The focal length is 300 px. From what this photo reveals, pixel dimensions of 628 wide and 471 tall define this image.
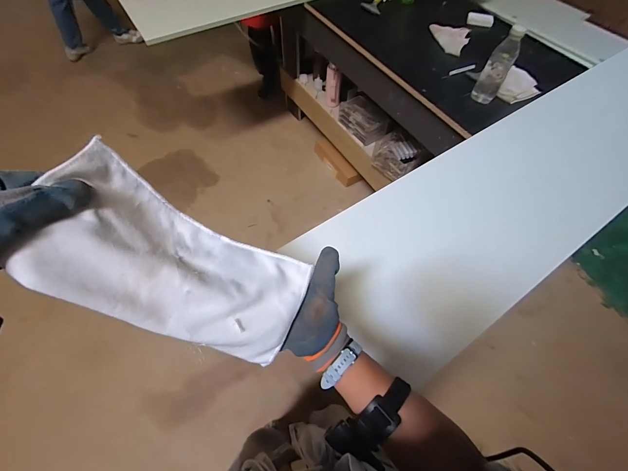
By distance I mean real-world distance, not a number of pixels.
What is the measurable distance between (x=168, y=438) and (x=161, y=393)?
182 millimetres

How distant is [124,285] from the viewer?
0.947ft

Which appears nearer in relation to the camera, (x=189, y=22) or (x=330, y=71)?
(x=189, y=22)

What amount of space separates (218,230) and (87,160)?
1.482 meters

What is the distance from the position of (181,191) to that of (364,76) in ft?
3.849

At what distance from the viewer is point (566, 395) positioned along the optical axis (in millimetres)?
1439

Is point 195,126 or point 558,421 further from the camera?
point 195,126

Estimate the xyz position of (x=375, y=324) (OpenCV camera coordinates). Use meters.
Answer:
(0.128, 0.187, 0.634)

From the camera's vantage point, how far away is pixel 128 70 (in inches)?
87.70

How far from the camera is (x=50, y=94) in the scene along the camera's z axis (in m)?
2.043

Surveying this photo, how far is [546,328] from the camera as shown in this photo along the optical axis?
1.703m

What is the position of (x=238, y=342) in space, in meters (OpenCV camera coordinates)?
(-0.083, 0.117, 0.331)

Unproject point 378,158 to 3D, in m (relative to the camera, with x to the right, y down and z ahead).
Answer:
(0.298, -0.357, 1.408)

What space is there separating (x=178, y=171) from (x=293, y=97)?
2.740ft

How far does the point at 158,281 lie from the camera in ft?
1.006

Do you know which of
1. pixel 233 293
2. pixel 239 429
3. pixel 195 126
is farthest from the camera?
pixel 195 126

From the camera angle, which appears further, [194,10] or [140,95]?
[140,95]

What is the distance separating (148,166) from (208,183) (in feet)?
1.368

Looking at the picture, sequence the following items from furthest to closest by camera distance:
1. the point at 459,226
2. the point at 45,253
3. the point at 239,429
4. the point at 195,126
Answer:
the point at 195,126 > the point at 239,429 > the point at 459,226 > the point at 45,253

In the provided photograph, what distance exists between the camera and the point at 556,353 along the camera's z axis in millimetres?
1462

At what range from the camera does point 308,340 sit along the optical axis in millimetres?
366

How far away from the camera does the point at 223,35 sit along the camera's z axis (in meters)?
2.207

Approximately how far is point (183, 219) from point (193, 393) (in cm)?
123.9
